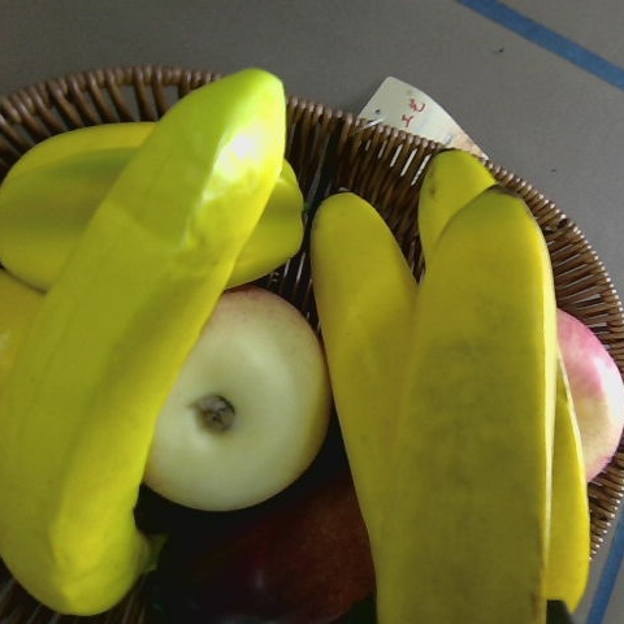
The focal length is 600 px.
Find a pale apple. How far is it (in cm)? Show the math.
Location: (238, 417)
Edges: (201, 508), (299, 312)
Size in pixels = √((299 − 201)² + (508 − 312)²) = 219 px
True size ≈ 7.4 cm
Depth = focal length × true size ÷ size in pixels = 600 × 7.4 ÷ 219 = 20.3 cm
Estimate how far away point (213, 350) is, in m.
0.19
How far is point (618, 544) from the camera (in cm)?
32.9
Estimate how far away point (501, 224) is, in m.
0.14
